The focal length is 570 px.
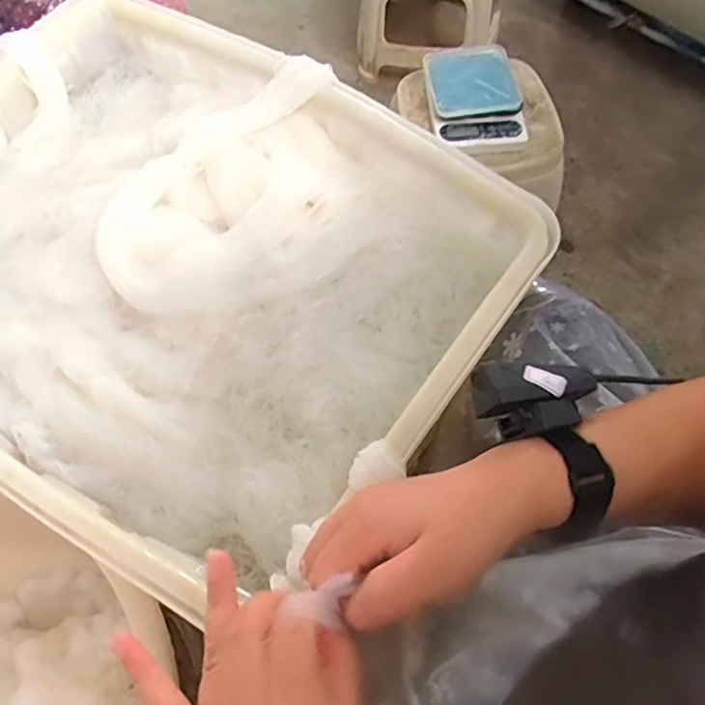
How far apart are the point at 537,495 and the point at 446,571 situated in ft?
0.220

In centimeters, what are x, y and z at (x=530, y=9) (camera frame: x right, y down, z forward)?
(39.6, -76.4, 126.5)

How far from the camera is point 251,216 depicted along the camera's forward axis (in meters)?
0.632

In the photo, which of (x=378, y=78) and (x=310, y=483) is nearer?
(x=310, y=483)

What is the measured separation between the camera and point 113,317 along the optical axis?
0.606m

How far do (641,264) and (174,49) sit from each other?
0.829 metres

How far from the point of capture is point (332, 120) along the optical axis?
66.1 cm

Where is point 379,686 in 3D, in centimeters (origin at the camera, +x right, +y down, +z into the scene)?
(2.4, 30.7, 52.3)

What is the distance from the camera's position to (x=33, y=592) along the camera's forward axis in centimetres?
60.3

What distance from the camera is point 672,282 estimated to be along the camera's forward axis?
0.991m

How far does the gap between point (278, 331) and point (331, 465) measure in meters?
0.155

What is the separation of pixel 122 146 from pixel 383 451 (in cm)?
50.9

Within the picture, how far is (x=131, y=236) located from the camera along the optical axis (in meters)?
0.599

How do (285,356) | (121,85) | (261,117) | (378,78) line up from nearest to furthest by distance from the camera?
1. (285,356)
2. (261,117)
3. (121,85)
4. (378,78)

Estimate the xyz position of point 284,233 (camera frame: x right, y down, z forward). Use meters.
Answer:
(-0.075, -0.132, 0.631)

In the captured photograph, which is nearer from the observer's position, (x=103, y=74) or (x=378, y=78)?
(x=103, y=74)

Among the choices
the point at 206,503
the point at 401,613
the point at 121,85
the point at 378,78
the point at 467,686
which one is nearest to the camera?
the point at 401,613

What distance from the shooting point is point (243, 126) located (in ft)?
2.110

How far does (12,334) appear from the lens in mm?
605

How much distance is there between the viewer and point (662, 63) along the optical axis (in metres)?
1.078

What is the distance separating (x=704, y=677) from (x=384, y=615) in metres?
0.132

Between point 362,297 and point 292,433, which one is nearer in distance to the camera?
point 292,433

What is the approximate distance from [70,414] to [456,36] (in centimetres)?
119.0
